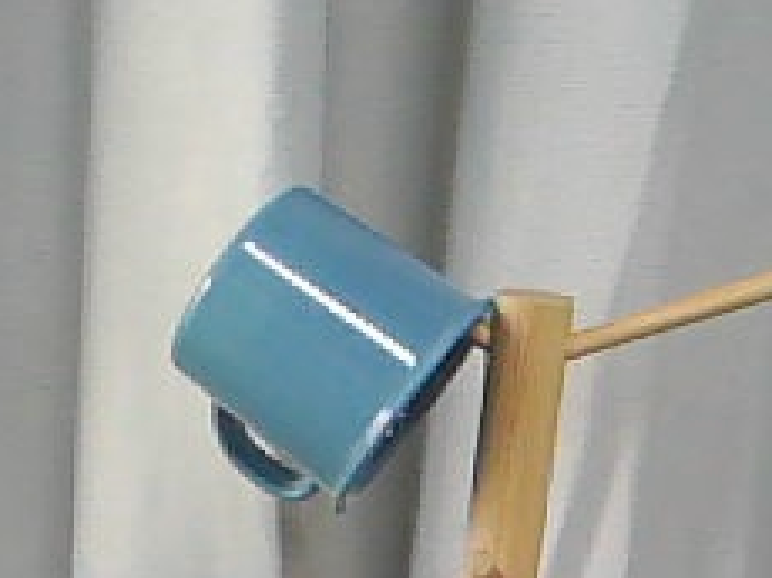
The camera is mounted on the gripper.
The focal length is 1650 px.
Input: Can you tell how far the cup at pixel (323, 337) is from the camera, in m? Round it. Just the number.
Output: 0.44
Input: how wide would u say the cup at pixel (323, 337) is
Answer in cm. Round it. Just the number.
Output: 7
